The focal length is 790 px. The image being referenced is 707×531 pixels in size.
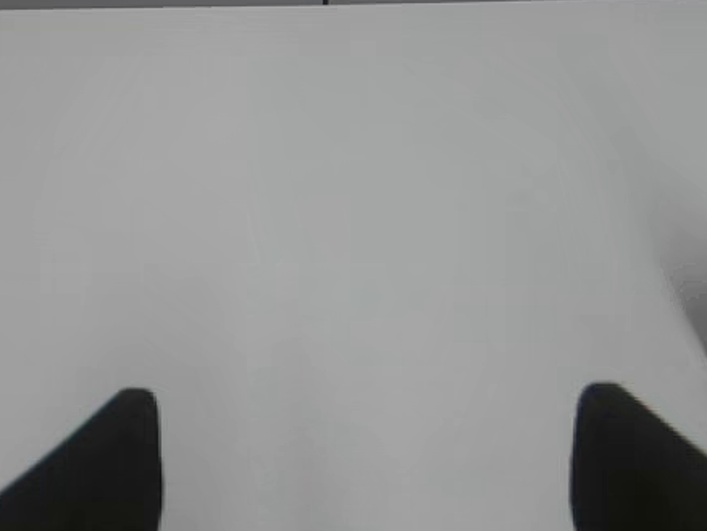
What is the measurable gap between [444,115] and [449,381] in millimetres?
212

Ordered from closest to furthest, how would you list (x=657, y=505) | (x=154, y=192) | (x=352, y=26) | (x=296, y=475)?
(x=657, y=505)
(x=296, y=475)
(x=154, y=192)
(x=352, y=26)

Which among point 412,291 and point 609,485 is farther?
point 412,291

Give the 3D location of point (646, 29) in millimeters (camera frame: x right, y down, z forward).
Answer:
(229, -184, 612)

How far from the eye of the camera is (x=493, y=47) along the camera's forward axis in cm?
58.4

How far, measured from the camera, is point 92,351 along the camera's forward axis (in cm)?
37.9

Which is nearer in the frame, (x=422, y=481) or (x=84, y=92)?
(x=422, y=481)

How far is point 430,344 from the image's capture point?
1.291ft

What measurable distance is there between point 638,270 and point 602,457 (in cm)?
35.1

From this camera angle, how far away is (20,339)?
38.1 cm

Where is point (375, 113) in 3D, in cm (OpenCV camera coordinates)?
(1.5, -10.1, 52.1)

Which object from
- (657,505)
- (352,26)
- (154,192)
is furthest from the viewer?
(352,26)

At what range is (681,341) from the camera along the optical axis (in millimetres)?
404

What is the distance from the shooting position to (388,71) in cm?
55.5

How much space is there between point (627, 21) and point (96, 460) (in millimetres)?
618

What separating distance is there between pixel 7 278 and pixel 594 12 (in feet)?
1.574

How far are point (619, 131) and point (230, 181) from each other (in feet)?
0.846

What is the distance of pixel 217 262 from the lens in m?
0.422

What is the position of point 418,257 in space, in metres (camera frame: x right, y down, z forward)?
(0.036, -0.004, 0.433)

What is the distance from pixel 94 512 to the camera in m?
0.095

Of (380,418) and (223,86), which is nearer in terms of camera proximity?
(380,418)

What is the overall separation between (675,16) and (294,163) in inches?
14.06

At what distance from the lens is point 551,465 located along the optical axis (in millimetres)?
353
